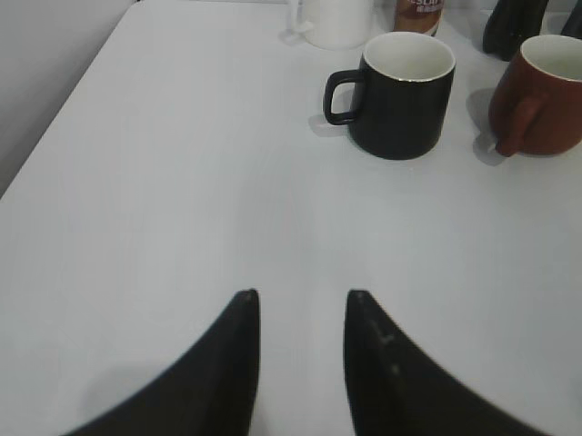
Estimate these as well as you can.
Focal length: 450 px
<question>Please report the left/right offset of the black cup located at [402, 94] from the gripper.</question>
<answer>Right 3.5 inches</answer>
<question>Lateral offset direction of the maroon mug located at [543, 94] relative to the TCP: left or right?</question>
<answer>Right</answer>
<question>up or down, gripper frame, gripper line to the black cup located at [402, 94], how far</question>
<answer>Up 1.0 inches</answer>
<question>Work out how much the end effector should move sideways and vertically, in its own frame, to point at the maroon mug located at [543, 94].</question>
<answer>Right 8.2 inches, up 1.0 inches</answer>
